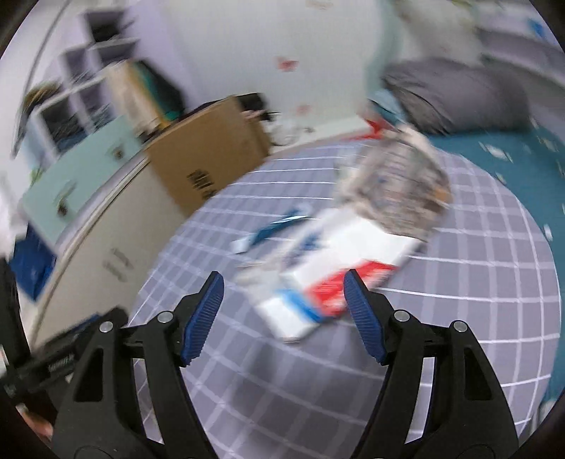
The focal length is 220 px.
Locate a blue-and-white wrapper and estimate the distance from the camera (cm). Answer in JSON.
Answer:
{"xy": [272, 228], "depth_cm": 26.7}

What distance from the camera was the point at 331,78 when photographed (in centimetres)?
120.8

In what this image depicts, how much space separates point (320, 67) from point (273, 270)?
1439 mm

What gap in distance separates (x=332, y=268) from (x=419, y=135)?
0.652 ft

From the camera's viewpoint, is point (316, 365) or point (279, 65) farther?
point (279, 65)

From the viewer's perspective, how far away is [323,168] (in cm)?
34.9

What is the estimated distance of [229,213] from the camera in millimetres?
346

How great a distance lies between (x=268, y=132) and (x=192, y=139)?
1.873ft

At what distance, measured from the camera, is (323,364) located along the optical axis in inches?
5.48

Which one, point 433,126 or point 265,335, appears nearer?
point 265,335

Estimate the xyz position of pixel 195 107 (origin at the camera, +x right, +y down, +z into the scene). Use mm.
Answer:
(-613, -768, 1292)

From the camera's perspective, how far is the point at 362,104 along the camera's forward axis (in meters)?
1.30

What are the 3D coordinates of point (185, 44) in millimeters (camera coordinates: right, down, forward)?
(-675, -1195, 1022)

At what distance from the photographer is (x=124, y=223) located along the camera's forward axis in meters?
0.73

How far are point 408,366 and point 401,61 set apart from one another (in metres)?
1.64

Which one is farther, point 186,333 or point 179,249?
point 179,249

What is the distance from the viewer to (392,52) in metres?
1.00

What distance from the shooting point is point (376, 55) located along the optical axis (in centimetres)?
103.4
